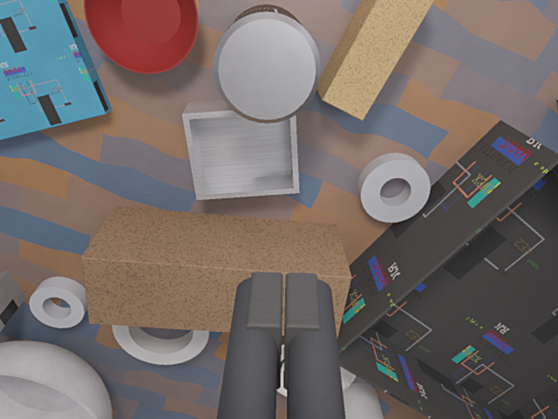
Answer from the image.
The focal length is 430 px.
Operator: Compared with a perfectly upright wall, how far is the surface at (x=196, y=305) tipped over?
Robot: 90 deg
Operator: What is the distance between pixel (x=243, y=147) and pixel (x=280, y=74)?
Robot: 0.14 m
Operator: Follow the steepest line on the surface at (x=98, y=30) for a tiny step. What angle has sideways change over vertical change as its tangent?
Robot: 21 deg
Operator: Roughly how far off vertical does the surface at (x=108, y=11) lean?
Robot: 36 deg
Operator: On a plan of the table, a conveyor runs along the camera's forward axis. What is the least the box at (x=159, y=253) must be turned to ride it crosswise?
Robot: 6 deg
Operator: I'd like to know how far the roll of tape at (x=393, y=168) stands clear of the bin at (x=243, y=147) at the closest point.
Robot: 0.07 m
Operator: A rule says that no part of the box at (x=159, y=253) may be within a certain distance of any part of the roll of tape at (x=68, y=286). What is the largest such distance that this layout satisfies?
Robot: 0.06 m
